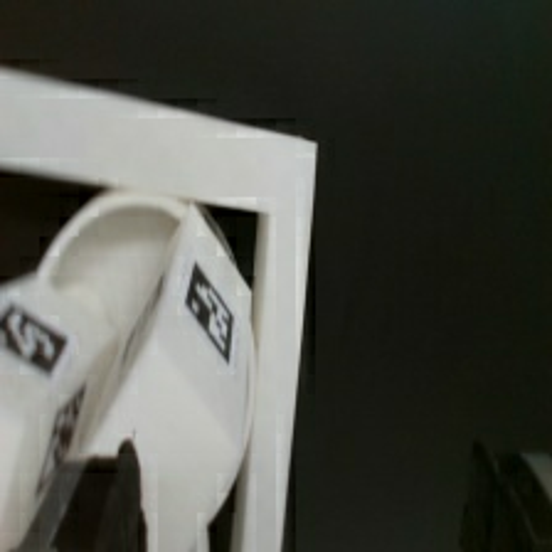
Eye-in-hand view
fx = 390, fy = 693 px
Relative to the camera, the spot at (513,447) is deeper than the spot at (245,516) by 0.072 m.
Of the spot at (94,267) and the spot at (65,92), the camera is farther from the spot at (94,267).
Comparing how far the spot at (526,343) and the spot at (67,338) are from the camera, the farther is the spot at (526,343).
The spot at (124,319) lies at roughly 0.187 m from the camera.
